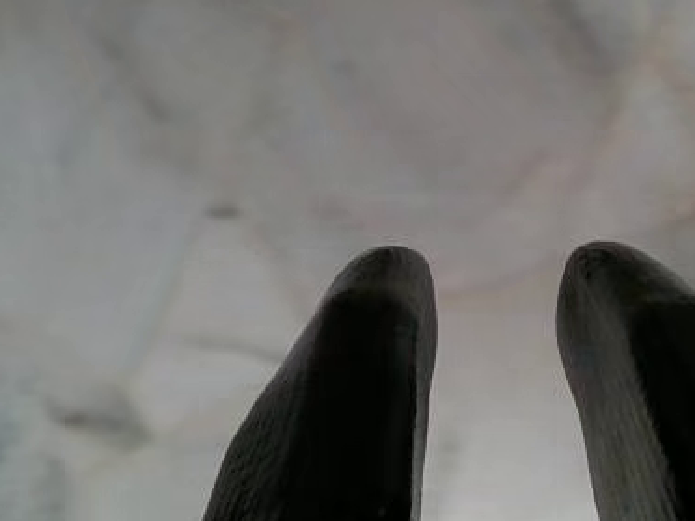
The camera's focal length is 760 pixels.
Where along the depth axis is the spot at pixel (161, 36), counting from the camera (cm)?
approx. 83.6 centimetres
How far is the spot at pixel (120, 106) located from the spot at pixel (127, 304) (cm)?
approx. 21.4 centimetres
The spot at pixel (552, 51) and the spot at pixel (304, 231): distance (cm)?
approx. 29.6 centimetres
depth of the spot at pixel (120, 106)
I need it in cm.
approx. 85.0 centimetres
